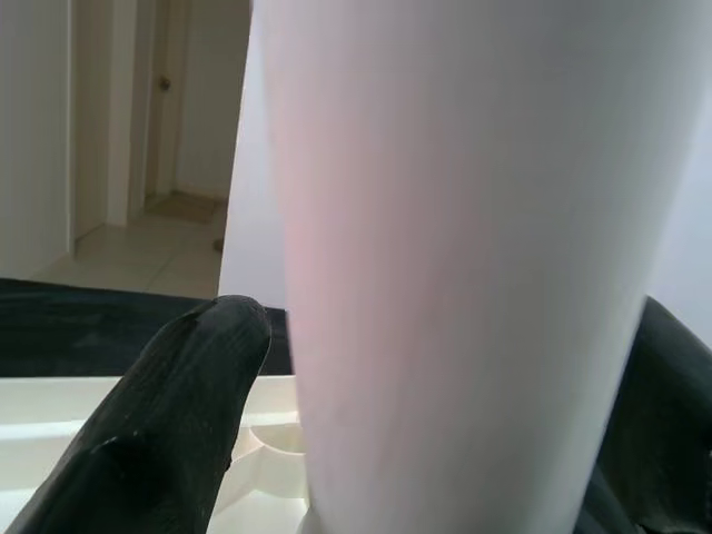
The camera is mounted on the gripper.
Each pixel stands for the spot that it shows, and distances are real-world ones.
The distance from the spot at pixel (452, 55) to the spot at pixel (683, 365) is 55mm.
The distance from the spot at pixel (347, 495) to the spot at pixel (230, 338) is 31mm.
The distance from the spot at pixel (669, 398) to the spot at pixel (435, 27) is 59mm.
